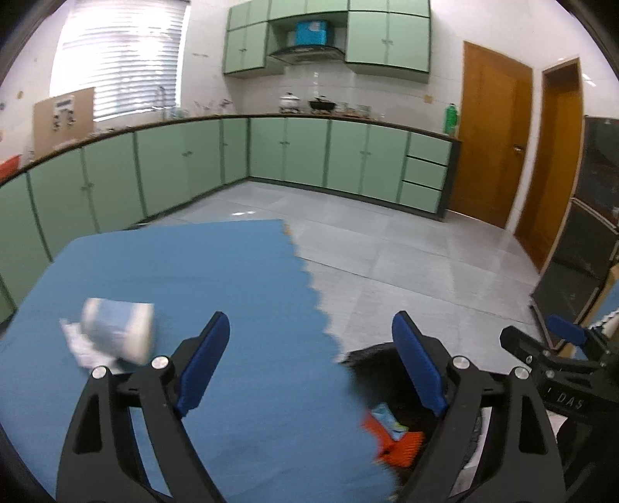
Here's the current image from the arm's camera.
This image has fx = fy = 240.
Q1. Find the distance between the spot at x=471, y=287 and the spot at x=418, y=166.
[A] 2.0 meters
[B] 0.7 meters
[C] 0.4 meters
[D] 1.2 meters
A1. D

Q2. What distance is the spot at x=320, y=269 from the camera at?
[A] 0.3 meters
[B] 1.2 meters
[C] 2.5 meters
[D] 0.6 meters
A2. B

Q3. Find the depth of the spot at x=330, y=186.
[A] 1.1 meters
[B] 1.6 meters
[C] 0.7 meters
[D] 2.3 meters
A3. D

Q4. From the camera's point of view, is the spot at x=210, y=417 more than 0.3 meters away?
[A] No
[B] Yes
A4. A

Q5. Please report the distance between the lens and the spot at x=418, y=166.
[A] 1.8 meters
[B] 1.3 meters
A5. A

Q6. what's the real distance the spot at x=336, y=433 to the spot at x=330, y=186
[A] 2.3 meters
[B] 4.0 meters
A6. A

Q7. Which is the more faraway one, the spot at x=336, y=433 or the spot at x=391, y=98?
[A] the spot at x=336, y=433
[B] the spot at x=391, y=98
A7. B

